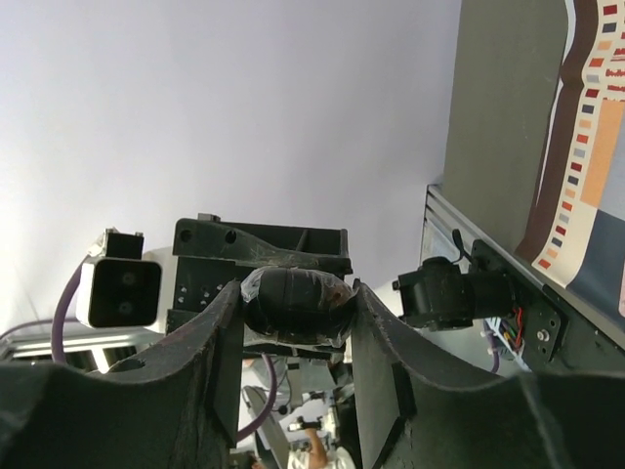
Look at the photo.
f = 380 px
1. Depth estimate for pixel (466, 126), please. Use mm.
601
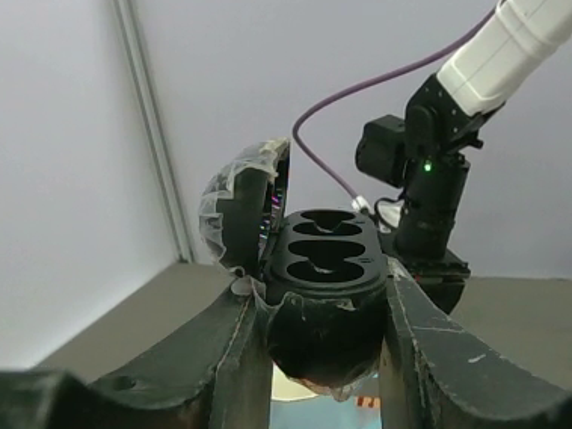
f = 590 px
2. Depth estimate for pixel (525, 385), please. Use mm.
74
